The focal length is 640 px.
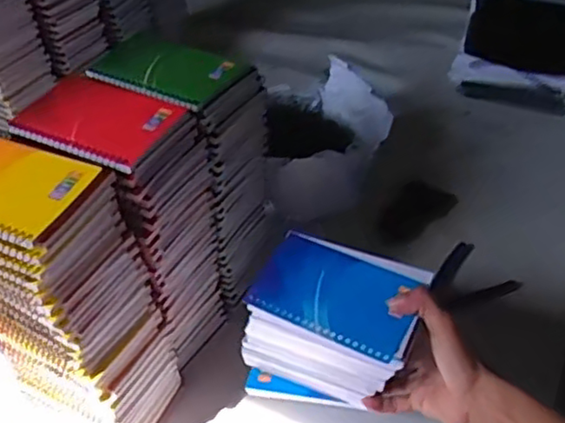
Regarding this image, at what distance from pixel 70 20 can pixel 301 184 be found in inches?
15.11

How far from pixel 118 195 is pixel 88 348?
0.409 ft

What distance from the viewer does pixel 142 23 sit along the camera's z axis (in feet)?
3.371

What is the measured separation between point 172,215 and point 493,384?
0.291 m

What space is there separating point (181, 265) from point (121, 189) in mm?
125

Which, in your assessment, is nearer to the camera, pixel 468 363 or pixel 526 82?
pixel 468 363

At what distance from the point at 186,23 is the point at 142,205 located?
664 mm

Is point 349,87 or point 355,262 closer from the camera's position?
point 355,262

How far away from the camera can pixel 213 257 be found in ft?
2.165

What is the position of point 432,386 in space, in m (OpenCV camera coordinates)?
(0.123, 0.144, 0.526)

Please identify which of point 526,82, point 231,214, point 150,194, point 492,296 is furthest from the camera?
point 526,82

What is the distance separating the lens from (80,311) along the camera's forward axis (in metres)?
0.500

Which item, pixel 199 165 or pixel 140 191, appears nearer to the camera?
pixel 140 191

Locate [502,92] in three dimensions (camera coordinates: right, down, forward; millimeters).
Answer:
(343, -185, 994)

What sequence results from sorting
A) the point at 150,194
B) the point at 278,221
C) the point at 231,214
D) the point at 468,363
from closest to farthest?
the point at 468,363
the point at 150,194
the point at 231,214
the point at 278,221

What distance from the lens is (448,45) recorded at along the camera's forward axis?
1114 millimetres

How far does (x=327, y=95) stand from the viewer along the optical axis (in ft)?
2.957

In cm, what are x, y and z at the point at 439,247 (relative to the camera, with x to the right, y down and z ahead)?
(19.3, 4.4, 78.7)

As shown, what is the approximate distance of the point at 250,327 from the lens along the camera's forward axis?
564 millimetres

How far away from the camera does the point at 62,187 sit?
0.477 m

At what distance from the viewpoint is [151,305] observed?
572 mm

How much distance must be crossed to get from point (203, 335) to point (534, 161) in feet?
1.798

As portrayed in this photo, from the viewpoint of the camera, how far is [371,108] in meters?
0.835
